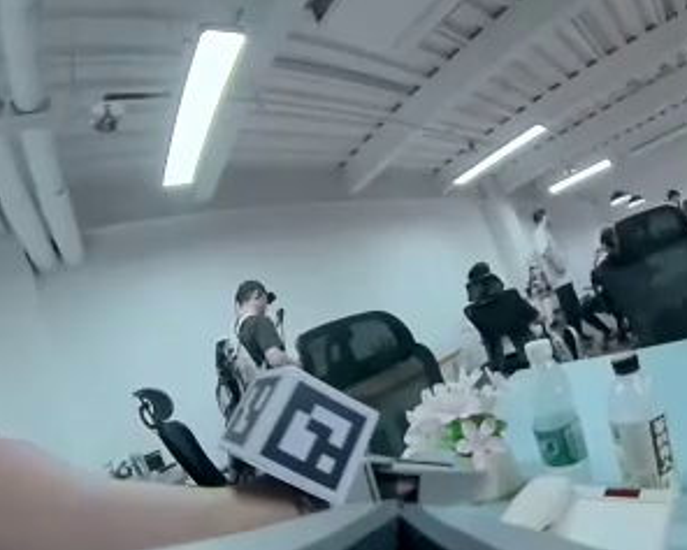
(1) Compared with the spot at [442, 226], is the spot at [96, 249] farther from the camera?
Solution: no
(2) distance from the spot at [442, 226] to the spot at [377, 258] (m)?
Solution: 1.19 metres
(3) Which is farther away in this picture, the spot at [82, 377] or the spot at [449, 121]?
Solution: the spot at [449, 121]
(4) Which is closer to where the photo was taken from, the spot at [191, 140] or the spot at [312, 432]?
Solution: the spot at [312, 432]
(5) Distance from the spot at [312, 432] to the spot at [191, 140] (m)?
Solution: 2.21 metres
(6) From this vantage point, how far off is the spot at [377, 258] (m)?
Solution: 3.91 metres
